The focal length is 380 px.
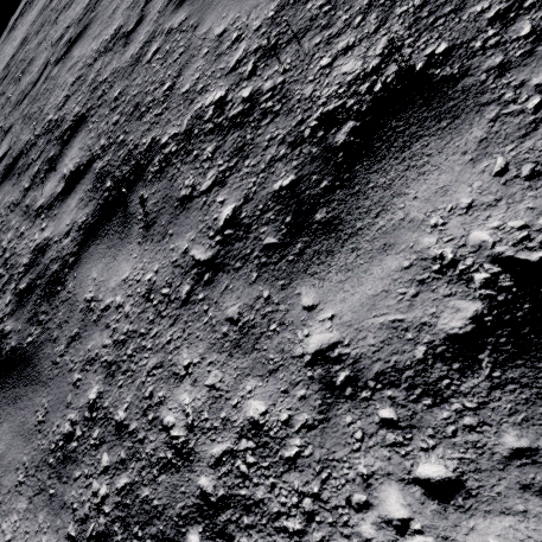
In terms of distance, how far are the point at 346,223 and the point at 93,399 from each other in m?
1.75

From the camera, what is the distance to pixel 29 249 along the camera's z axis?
3.88 meters

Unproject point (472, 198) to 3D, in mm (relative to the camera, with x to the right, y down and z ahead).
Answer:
(657, -233, 1288)

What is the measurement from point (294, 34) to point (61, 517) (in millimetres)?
3028

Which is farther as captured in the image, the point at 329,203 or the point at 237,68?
the point at 237,68

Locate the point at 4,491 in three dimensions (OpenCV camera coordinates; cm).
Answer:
(-179, 148, 239)

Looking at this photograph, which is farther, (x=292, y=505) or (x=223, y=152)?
(x=223, y=152)

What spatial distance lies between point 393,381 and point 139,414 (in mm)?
1290

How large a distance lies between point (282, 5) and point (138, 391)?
8.38 feet

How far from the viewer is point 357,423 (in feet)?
3.97

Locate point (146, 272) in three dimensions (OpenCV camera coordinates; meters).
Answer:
(-0.78, 0.01, 2.32)

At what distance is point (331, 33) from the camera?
6.92 feet

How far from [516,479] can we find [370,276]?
2.33 feet

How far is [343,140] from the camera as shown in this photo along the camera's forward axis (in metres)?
1.75

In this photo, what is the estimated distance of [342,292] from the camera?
144cm

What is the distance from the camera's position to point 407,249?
1352 mm

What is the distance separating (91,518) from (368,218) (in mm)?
1922

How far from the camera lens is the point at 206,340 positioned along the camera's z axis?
1.77 metres

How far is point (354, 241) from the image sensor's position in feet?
4.91

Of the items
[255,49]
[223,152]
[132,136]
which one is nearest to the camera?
[223,152]

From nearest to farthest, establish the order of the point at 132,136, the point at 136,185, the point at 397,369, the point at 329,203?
the point at 397,369, the point at 329,203, the point at 136,185, the point at 132,136

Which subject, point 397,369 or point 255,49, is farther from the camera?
point 255,49

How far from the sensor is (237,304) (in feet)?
5.71
